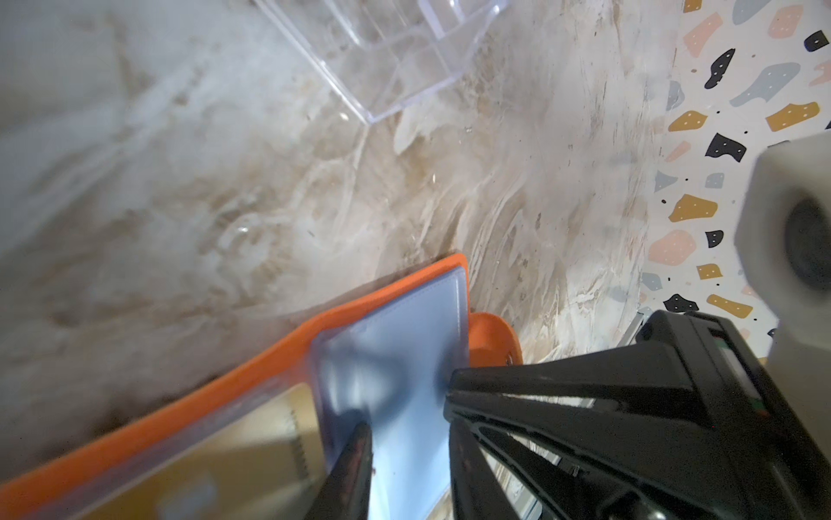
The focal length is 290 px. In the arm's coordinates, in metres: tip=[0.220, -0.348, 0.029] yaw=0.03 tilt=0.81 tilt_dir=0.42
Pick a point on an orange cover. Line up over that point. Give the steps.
Orange cover: pixel (500, 345)
Spot straight below the gripper: (383, 423)
Offset right in the image: about 0.068 m
Offset up in the image: about 0.008 m
Image right, in the arm's axes = (cos(yaw), sin(yaw)) = (cos(0.03), sin(0.03)) = (1.000, 0.030)
Image up, in the arm's axes = (-sin(yaw), cos(yaw)) = (-0.030, 1.000)
Move = offset right * image right + offset up * image up = 0.068 * (1.000, 0.030) + 0.008 * (-0.030, 1.000) = (0.068, 0.010) m
Goal = tip + move = (0.220, -0.348) + (0.068, 0.010) = (0.288, -0.338) m
Length of the move = sqrt(0.068^2 + 0.010^2) = 0.069 m
Lined up before moving (within 0.02 m)? 0.069 >= 0.02, so no
